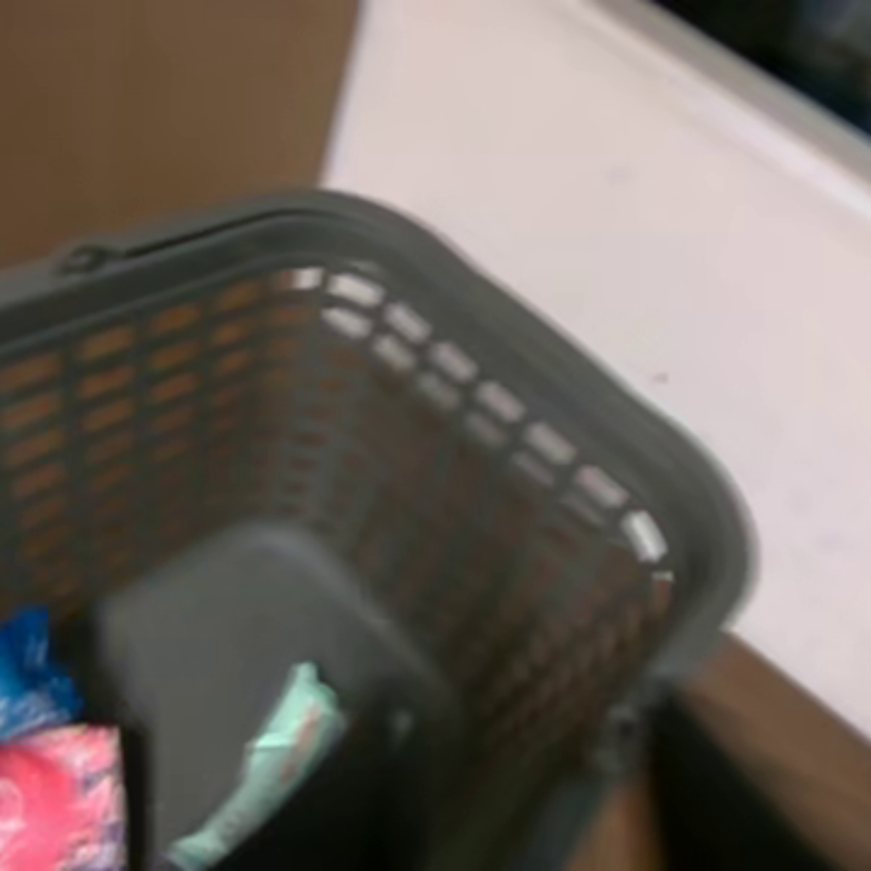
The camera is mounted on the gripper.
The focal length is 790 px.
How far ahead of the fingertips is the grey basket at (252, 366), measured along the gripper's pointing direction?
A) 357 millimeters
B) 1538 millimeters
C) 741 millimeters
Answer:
A)
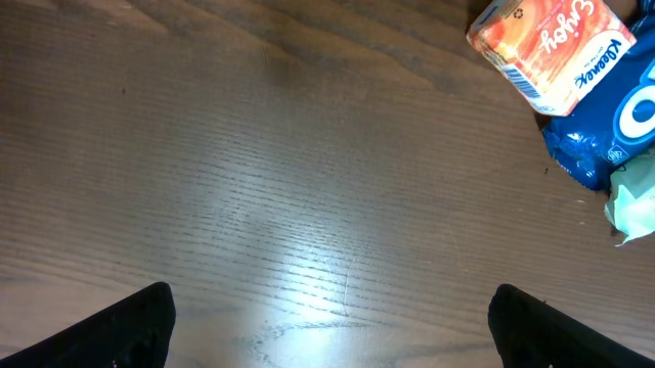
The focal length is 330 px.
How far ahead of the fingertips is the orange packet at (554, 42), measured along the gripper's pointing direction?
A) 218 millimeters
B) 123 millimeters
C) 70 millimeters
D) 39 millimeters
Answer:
B)
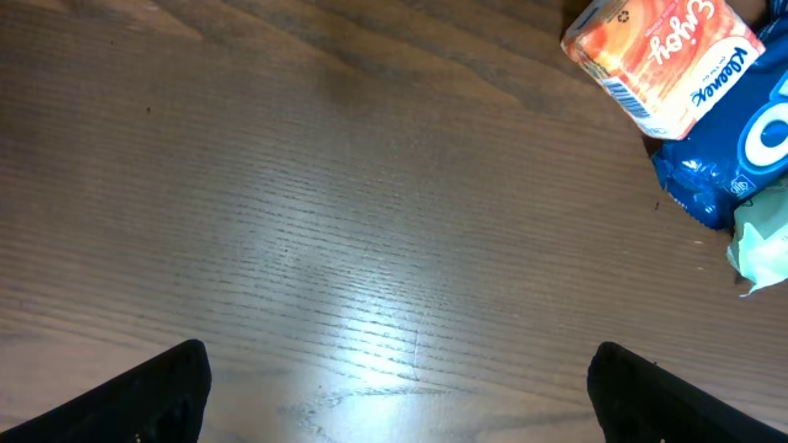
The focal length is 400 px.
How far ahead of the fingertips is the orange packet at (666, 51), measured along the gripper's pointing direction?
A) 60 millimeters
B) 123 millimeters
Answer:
B)
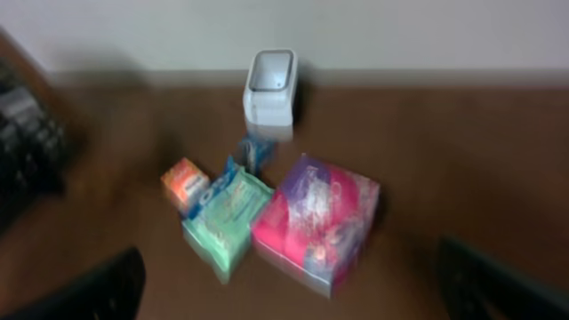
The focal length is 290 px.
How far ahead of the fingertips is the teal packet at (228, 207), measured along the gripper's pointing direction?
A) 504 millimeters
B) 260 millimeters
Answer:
B)
